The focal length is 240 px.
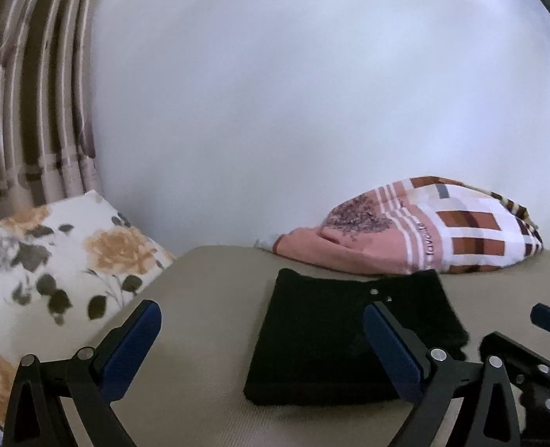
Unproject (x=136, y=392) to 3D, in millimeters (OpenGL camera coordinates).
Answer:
(-165, -204, -202)

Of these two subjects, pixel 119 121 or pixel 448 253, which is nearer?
pixel 448 253

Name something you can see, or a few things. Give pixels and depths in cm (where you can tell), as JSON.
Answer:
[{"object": "black pants", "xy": [323, 334], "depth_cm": 26.8}, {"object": "floral pillow", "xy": [45, 264]}]

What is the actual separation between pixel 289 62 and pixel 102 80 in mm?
670

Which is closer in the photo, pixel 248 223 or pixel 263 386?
pixel 263 386

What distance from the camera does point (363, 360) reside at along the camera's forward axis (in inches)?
8.80

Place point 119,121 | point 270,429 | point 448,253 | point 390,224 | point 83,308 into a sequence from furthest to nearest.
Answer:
point 119,121 > point 390,224 > point 448,253 > point 83,308 > point 270,429

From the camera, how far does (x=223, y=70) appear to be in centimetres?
52.9

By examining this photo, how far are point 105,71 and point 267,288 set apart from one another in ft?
2.954

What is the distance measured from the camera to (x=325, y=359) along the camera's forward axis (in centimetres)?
23.3

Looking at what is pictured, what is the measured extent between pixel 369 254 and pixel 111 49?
1015 millimetres

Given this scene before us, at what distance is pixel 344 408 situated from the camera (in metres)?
0.189

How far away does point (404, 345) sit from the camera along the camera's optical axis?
74 mm

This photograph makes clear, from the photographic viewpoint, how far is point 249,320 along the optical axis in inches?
13.28

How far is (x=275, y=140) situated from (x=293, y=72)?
18.2cm

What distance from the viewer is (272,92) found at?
0.531m

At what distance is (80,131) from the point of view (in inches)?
22.58

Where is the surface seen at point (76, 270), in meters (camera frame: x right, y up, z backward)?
(-0.369, -0.085, -0.330)
